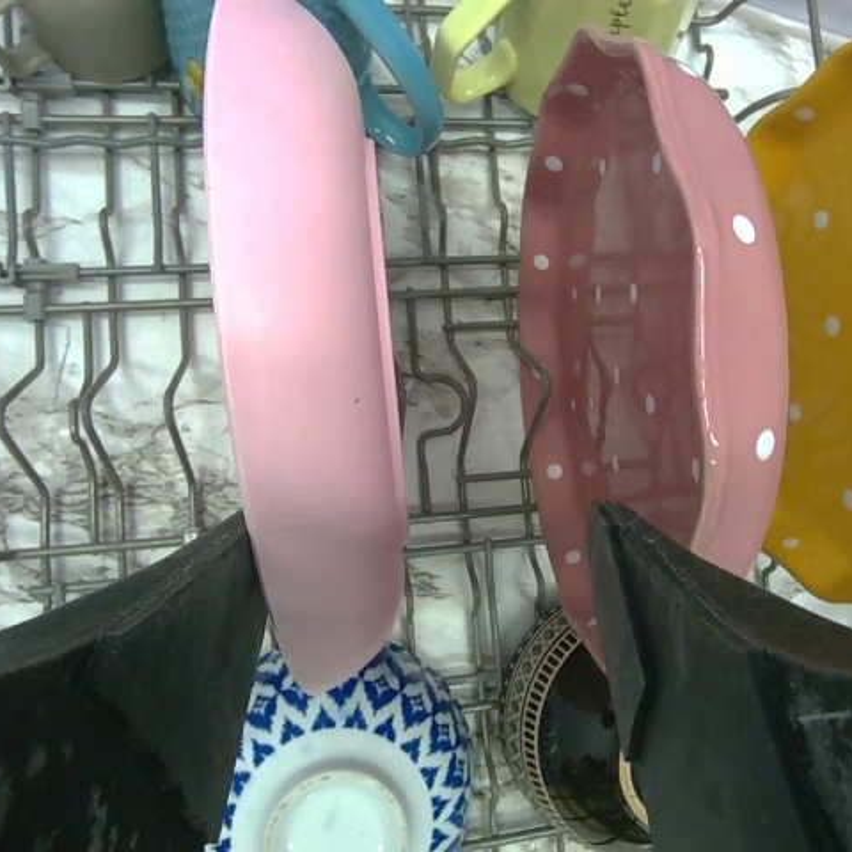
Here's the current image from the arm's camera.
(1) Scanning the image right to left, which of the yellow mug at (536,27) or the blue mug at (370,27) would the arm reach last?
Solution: the blue mug
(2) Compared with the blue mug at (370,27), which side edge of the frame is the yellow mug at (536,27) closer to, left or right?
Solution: right
